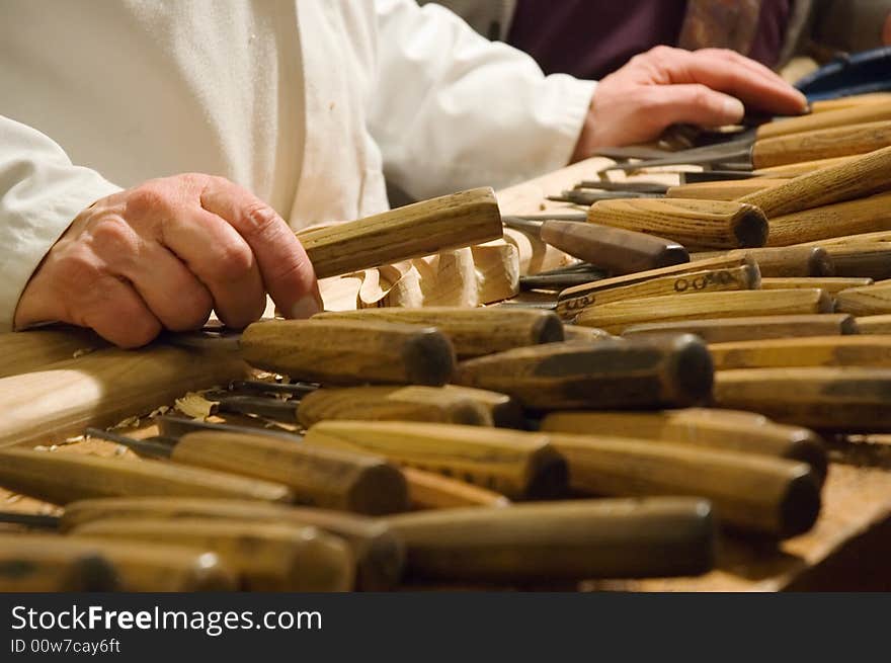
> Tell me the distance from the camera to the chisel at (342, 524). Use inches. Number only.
23.5
